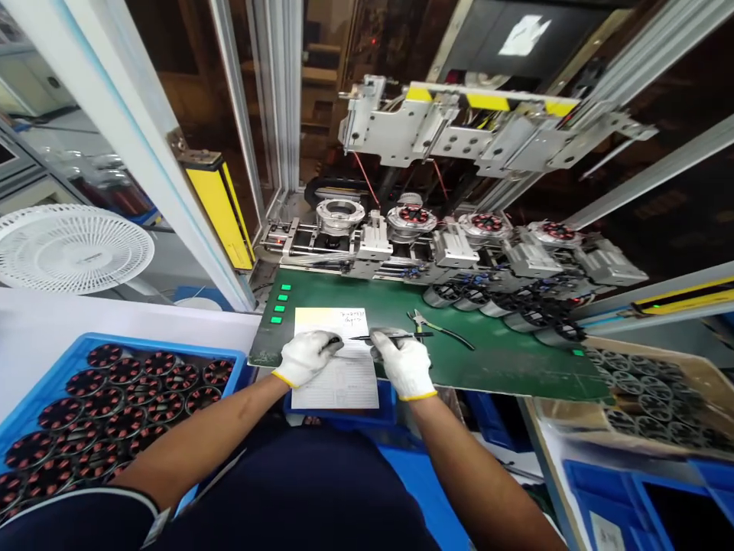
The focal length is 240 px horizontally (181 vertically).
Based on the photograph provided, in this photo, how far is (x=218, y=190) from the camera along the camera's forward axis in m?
0.248

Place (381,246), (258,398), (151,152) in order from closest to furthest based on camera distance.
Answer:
(151,152), (258,398), (381,246)

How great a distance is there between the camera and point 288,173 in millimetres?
956

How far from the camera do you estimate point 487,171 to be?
0.649 m

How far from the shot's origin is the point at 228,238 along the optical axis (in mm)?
333

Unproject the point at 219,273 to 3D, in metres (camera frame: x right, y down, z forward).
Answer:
(-0.302, -0.005, 0.441)

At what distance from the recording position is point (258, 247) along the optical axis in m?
0.603

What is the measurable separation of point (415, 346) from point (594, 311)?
0.688 m

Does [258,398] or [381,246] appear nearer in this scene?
[258,398]

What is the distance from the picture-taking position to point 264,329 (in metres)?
0.472

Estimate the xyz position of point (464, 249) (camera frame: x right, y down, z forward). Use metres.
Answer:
(0.171, -0.062, 0.483)

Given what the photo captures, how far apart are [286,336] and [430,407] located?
0.288 meters

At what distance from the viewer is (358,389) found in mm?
449

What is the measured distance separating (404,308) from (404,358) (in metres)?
0.229

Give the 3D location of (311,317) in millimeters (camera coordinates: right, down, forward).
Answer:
(-122, 124, 514)

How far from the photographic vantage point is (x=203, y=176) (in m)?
0.227

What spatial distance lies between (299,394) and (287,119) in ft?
3.477

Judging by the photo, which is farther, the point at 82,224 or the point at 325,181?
the point at 325,181

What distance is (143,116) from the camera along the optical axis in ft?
0.533

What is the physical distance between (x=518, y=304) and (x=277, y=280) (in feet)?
1.807

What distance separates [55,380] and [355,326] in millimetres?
620

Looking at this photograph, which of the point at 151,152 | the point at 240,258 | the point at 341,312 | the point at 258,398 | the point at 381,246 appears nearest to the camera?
the point at 151,152
